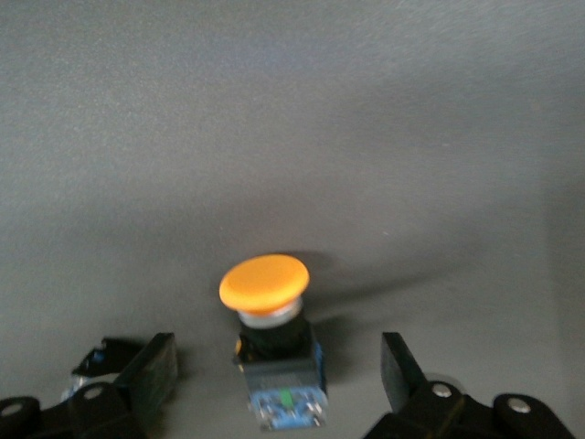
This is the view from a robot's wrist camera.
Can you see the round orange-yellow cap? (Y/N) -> Y
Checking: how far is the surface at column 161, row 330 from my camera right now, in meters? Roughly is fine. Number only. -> 0.19
